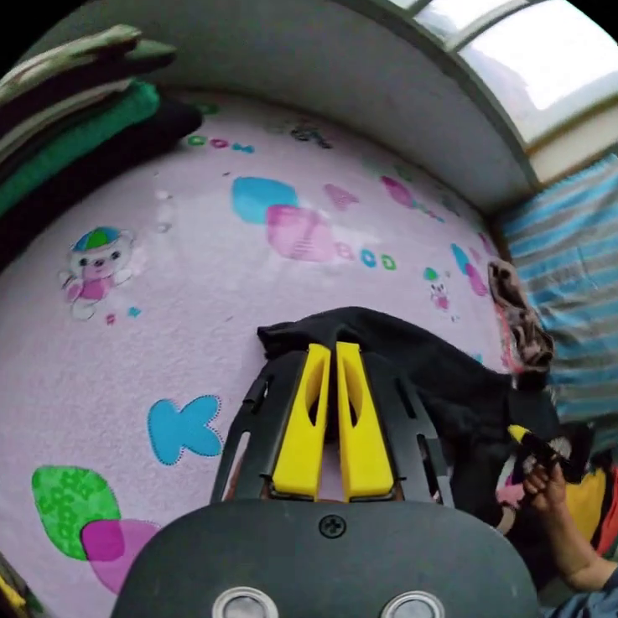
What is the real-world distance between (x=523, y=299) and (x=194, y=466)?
3.116 feet

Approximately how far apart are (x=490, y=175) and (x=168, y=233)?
117.6cm

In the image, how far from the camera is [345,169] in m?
0.49

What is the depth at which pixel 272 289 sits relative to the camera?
0.961 ft

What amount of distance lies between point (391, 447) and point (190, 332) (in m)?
0.23

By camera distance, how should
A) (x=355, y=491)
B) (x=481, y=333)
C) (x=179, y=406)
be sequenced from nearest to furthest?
(x=355, y=491) → (x=179, y=406) → (x=481, y=333)

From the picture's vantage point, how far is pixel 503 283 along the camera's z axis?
2.073 feet

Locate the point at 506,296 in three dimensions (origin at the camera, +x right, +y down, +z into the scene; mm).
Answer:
(662, -70, 624)

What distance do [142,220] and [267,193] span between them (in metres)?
0.19

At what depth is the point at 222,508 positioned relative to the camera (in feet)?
0.14

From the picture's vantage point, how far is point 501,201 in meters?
0.88

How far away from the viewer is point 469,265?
62.4 cm

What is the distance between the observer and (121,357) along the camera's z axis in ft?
0.62

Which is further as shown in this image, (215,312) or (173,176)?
(173,176)

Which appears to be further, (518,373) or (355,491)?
(518,373)

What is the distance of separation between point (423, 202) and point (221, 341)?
0.69m

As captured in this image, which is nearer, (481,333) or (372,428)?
(372,428)

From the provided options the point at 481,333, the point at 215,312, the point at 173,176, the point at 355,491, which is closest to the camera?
the point at 355,491

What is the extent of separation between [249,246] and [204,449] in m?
0.24

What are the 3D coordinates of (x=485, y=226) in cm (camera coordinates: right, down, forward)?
(85.3, -44.3, 93.9)

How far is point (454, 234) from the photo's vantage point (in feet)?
2.16

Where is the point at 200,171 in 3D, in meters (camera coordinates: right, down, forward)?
(-0.169, -0.221, 0.321)

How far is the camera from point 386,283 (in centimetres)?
39.6
